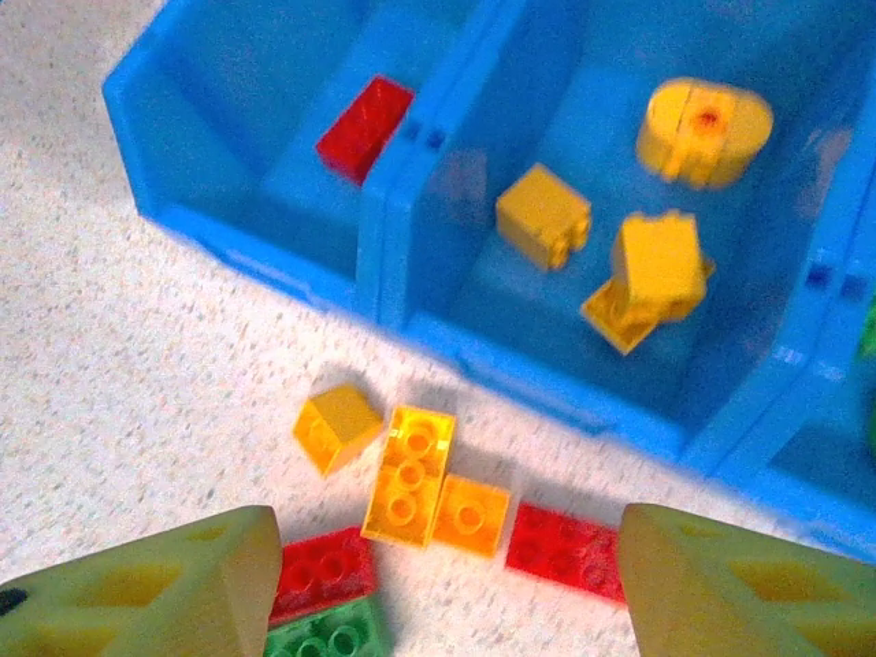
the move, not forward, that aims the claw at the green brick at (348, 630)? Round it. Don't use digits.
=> left by four centimetres, down by sixteen centimetres
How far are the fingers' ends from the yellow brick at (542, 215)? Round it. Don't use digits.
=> twenty-one centimetres
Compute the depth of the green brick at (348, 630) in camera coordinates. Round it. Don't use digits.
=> twenty-four centimetres
